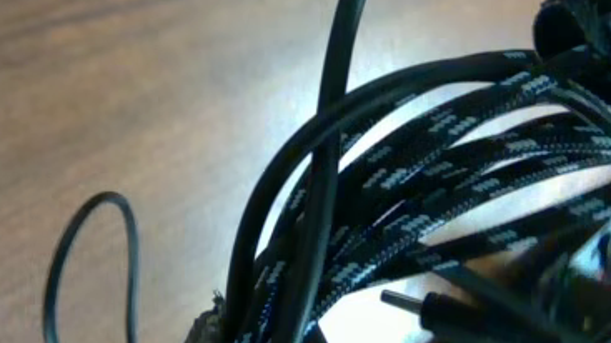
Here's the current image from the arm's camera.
Distance of the spot at x=423, y=145 from the lens?

3.5 inches

How much distance separates the camera from the spot at x=521, y=160?

3.8 inches

I'd like the distance from the camera to the spot at x=107, y=155.

10.5 inches

please estimate depth for the spot at x=122, y=213

10.9 inches

I'd like to know which is nearer the camera: the spot at x=117, y=132 or the spot at x=568, y=253.

the spot at x=117, y=132

Depth to the spot at x=583, y=263, please.

18.9 inches

